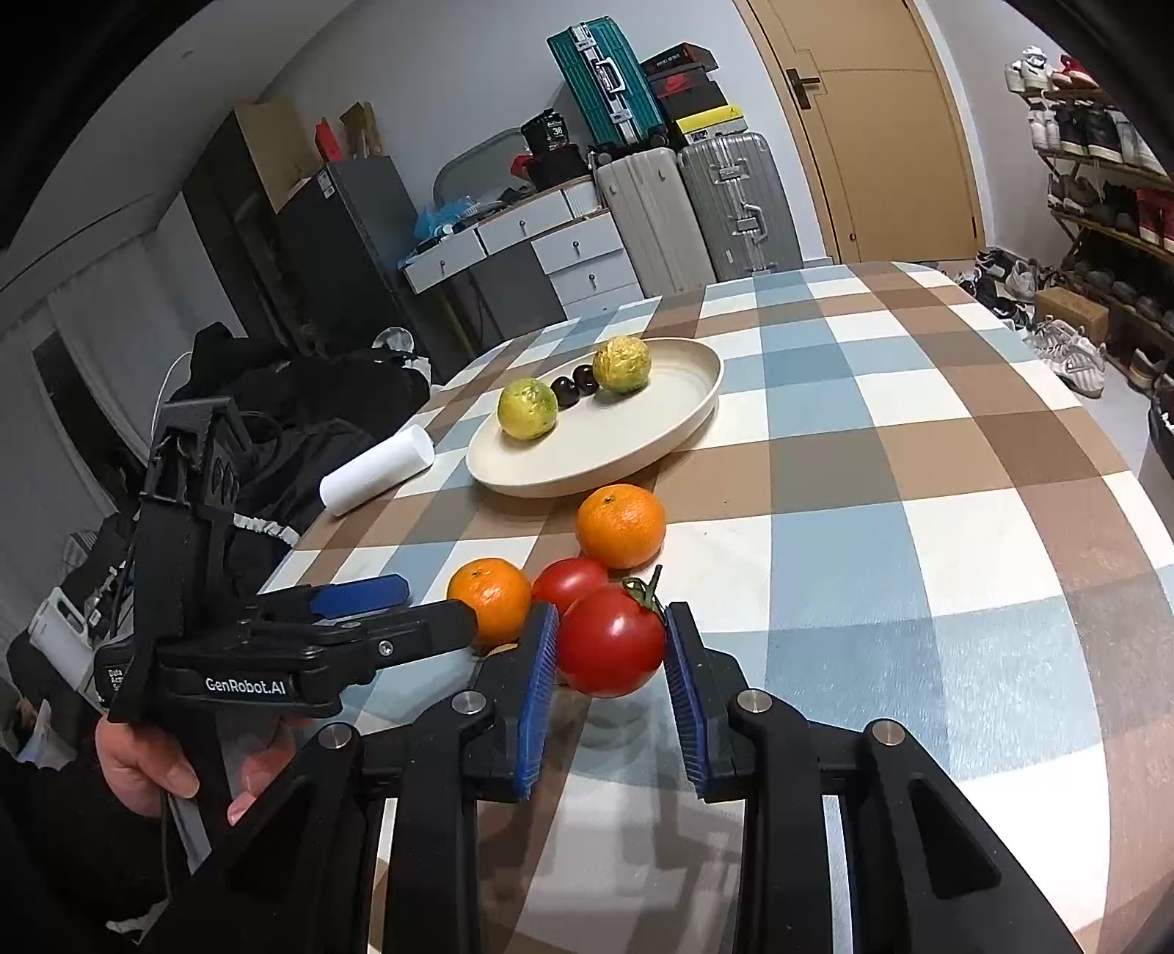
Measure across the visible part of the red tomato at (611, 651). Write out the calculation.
Real size: about 3.1 cm
Edges: (606, 581), (615, 697)
Size in pixels = sqrt((615 - 606)^2 + (697 - 581)^2) = 116 px
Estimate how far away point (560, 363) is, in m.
0.51
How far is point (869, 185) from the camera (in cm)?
148.9
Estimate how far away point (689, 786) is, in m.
0.12
